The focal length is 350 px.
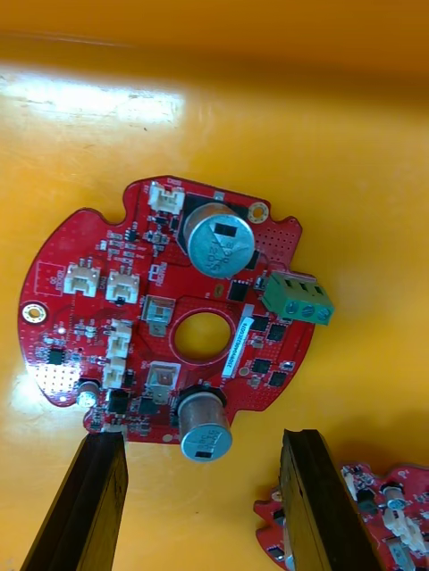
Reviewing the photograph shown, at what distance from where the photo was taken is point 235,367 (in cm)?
11.8

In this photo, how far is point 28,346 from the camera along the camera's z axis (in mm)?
105

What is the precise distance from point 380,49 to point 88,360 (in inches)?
4.76

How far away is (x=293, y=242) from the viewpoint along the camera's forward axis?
0.345ft

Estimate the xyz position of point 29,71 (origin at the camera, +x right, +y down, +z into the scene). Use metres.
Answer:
(-0.047, -0.054, 0.092)

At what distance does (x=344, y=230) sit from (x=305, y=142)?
0.096 ft

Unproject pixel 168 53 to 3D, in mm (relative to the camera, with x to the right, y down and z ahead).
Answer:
(-10, -59, 91)

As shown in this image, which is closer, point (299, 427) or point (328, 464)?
point (328, 464)

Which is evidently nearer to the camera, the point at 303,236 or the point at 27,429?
the point at 303,236

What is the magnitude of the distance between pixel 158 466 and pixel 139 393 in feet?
0.14

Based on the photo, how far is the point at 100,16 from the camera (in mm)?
88

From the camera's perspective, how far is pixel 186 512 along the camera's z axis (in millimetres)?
149

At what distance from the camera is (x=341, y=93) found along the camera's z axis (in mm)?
94

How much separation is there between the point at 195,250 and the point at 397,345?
0.278 ft

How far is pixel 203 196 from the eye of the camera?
94 millimetres

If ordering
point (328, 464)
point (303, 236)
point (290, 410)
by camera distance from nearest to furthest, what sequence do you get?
point (328, 464), point (303, 236), point (290, 410)

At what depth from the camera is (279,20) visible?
8.9 centimetres

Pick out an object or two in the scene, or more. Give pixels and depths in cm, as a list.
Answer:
- board (144, 268): 10.0 cm
